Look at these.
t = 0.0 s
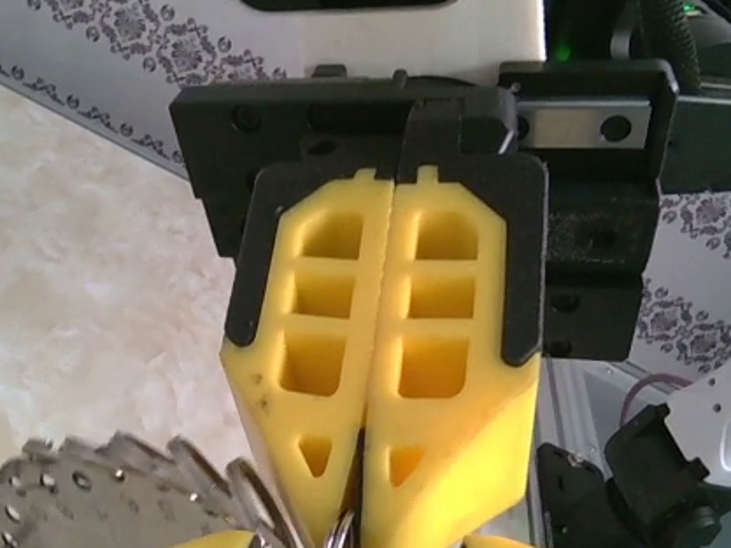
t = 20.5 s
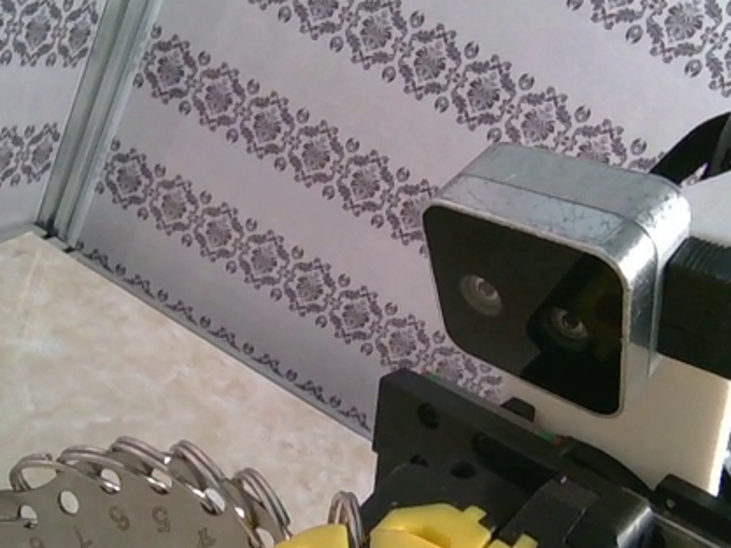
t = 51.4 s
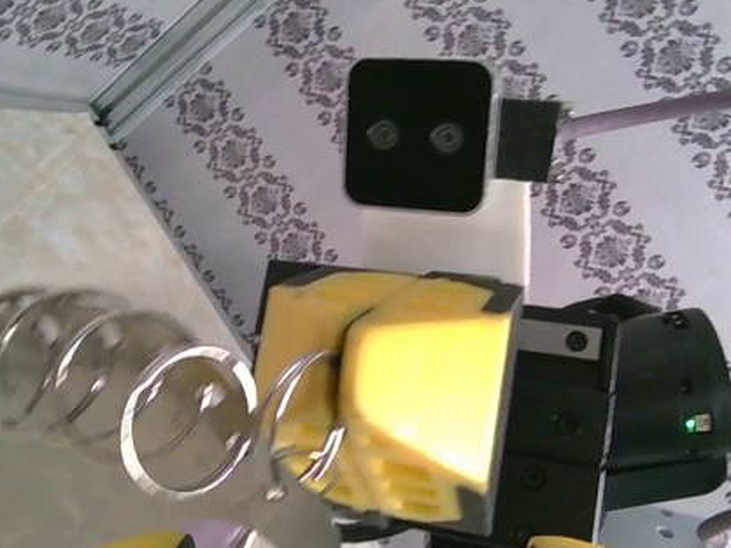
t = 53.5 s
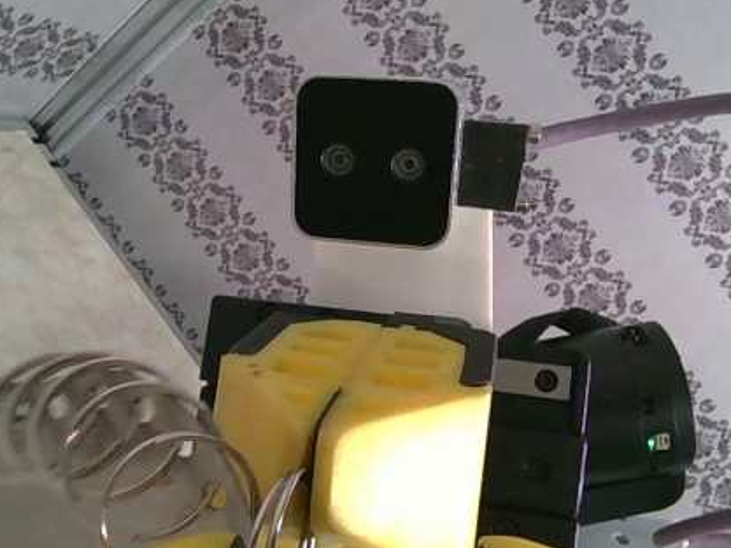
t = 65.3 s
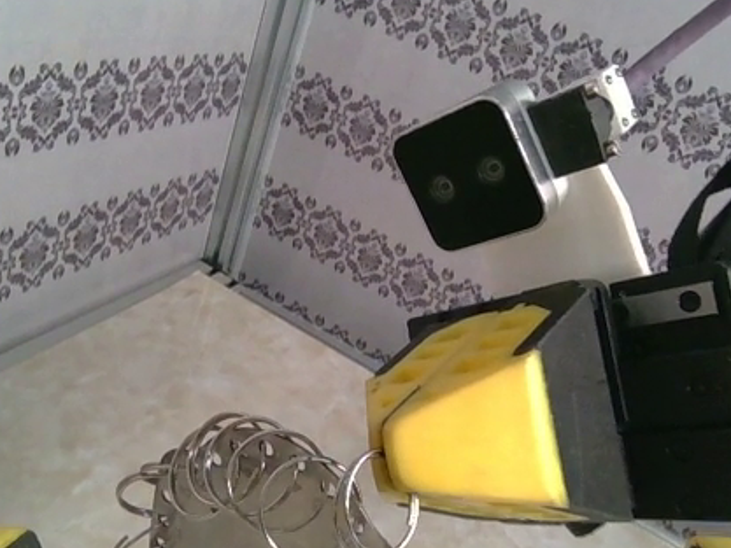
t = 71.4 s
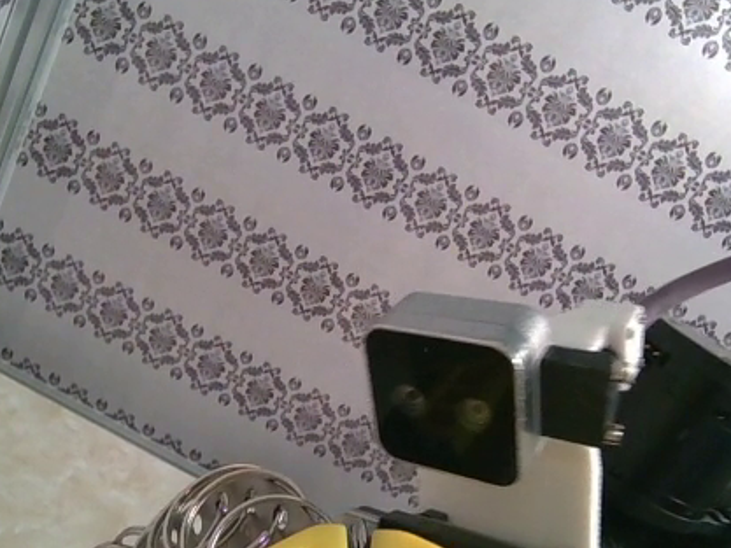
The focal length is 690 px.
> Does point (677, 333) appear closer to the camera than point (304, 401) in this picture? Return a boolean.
True
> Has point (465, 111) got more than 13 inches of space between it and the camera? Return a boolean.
True
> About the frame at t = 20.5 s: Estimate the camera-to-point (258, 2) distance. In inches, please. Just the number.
27.4
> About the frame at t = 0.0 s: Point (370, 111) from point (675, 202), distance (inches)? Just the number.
25.9
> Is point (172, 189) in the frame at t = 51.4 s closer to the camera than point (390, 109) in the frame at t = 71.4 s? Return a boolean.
False
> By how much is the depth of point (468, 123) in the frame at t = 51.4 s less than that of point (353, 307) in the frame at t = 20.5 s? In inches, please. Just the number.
22.4
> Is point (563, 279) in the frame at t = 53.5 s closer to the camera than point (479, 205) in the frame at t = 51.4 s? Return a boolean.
False
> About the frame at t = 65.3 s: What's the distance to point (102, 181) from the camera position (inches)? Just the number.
24.7
